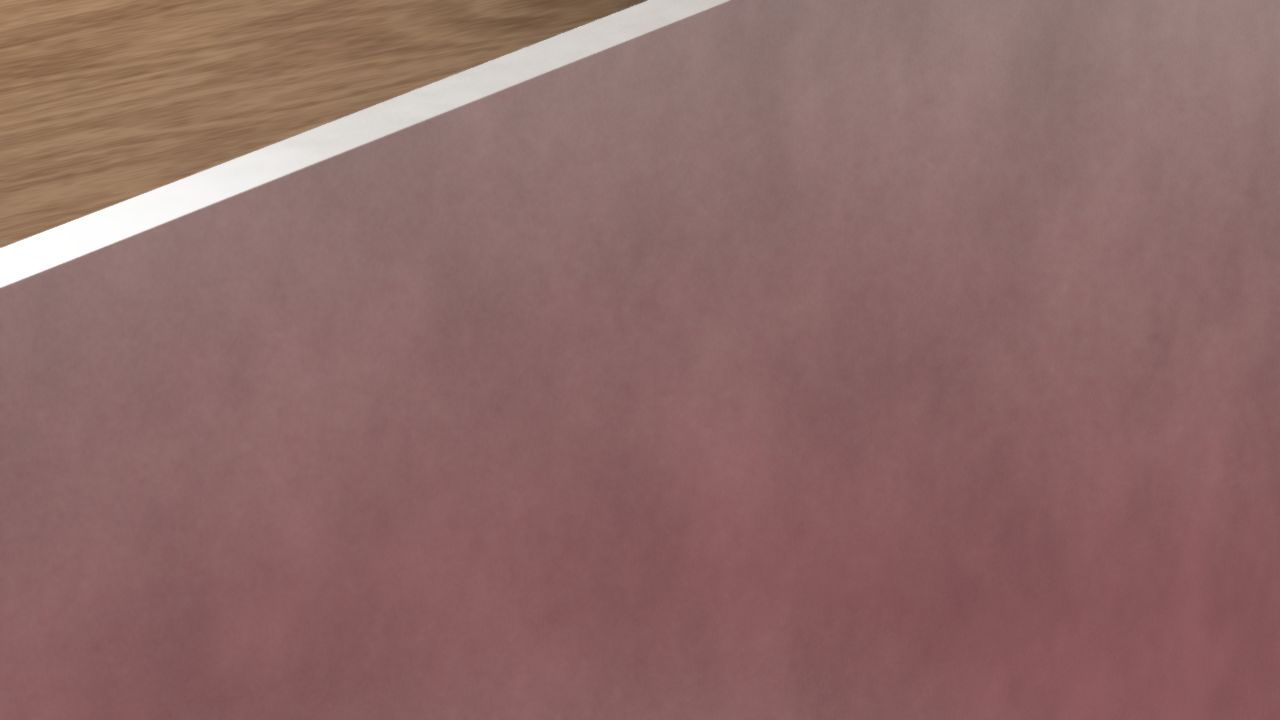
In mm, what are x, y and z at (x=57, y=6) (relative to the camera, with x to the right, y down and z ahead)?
(-210, -128, 1733)

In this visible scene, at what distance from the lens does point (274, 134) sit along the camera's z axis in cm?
179.6

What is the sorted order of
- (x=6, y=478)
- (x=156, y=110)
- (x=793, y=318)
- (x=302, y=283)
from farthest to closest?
(x=156, y=110) > (x=793, y=318) > (x=302, y=283) > (x=6, y=478)

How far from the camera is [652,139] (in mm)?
1151

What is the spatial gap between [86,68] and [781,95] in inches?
23.58

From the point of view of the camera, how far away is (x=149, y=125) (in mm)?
1765

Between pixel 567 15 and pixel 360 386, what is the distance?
0.807m

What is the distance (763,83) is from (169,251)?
0.227m

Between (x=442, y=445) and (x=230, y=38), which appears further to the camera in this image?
(x=230, y=38)

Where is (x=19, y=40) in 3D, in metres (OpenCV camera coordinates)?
(-0.223, -0.115, 1.727)

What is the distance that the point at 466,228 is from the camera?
1.093 metres

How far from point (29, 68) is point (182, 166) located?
0.076m

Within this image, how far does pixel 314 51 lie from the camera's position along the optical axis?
1.799m

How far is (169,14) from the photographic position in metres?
1.760

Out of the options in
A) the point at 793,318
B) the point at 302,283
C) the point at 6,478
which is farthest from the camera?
the point at 793,318

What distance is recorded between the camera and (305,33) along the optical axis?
1795mm

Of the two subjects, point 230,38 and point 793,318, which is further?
point 230,38

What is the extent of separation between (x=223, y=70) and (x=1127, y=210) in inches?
20.52

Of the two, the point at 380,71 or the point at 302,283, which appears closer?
the point at 302,283

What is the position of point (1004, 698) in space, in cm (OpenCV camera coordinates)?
(10.1, 9.3, 132.3)

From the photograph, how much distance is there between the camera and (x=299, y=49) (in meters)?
1.795

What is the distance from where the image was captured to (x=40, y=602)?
98.6 centimetres

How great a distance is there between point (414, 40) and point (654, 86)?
0.682 meters
